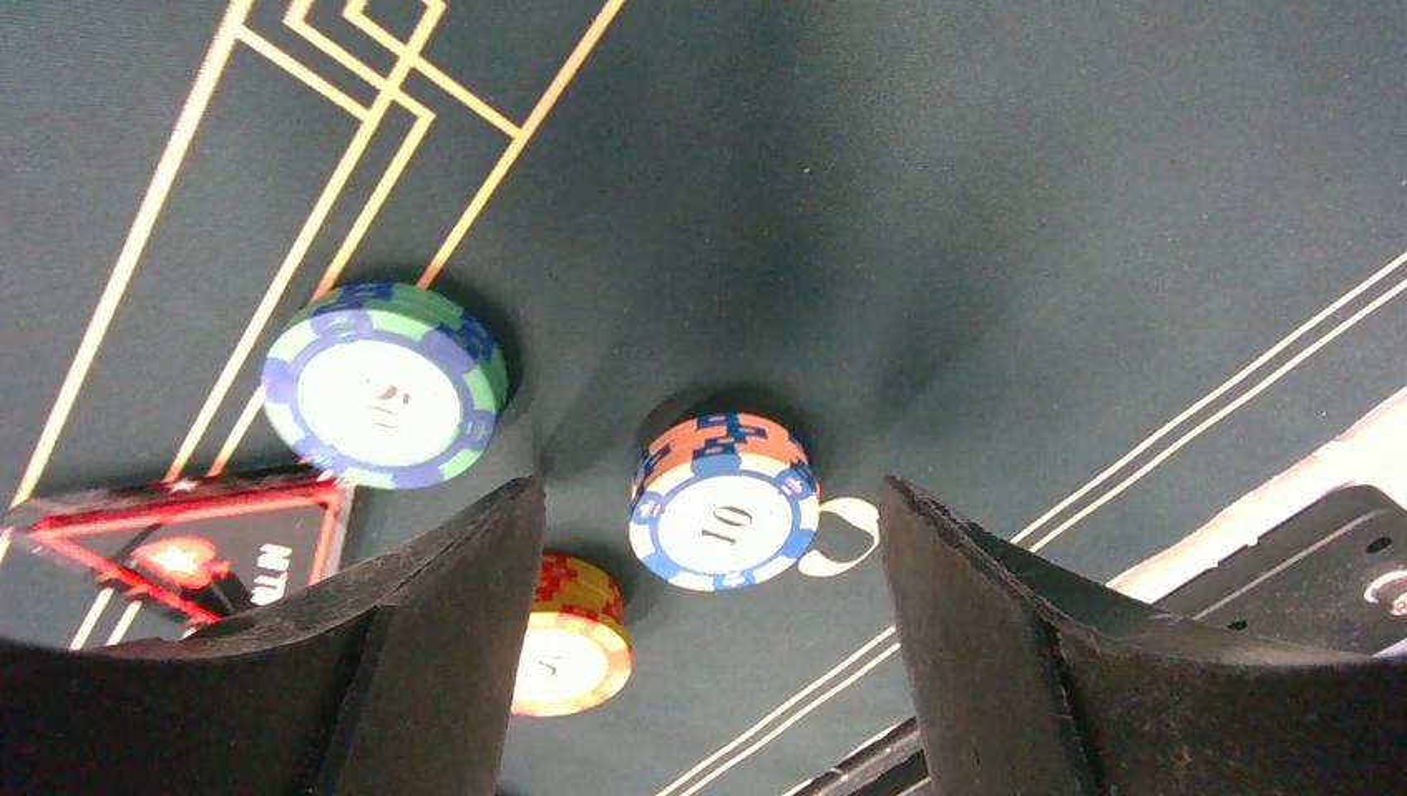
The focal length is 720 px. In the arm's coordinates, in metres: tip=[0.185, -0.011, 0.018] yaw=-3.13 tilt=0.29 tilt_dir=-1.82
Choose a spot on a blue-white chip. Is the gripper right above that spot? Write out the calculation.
Blue-white chip: pixel (725, 514)
Where the gripper would land: (706, 528)
Error right in the picture ≈ 0.004 m
Error up in the picture ≈ 0.003 m
Picture right, in the arm's axes = (cos(yaw), sin(yaw)) = (cos(-3.13), sin(-3.13)) = (-1.000, -0.012)
Picture up, in the arm's axes = (-sin(yaw), cos(yaw)) = (0.012, -1.000)
Move = error right × picture right + error up × picture up = 0.004 × (-1.000, -0.012) + 0.003 × (0.012, -1.000) = (-0.004, -0.003) m
Goal = tip + move = (0.185, -0.011) + (-0.004, -0.003) = (0.181, -0.014) m
Distance to move = √((-0.004)² + (-0.003)²) = 0.005 m
Lined up (within 0.02 m)? 0.005 < 0.02, so yes
